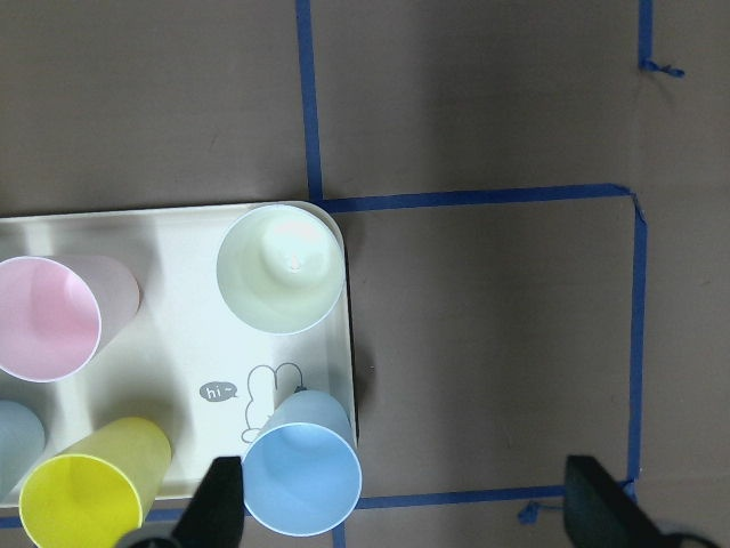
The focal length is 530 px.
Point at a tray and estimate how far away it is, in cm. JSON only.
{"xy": [188, 368], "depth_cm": 40.3}
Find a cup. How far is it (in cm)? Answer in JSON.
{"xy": [64, 303], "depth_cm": 37.2}
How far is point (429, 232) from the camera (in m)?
0.392
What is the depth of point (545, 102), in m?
0.379
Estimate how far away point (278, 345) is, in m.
0.403
